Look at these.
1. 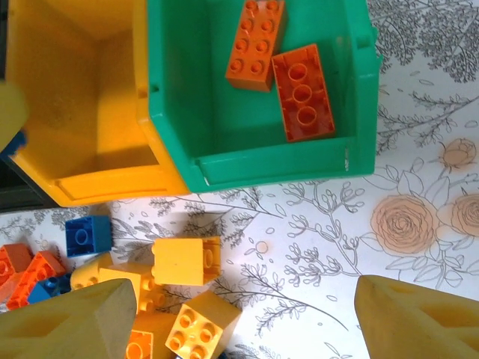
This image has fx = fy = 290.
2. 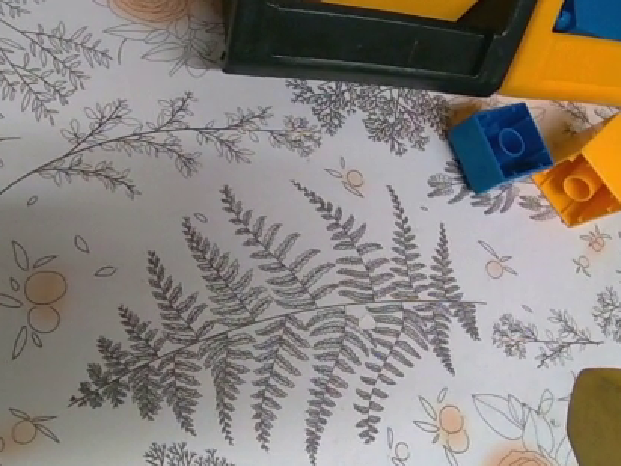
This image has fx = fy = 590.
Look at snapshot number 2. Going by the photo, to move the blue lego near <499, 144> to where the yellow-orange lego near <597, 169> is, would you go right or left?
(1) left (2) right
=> (2)
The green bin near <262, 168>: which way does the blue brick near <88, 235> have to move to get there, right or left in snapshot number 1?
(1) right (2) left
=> (1)
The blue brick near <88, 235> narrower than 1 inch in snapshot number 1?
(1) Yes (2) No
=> (2)
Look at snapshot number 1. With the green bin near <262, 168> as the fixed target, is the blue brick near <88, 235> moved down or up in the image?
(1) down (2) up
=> (2)
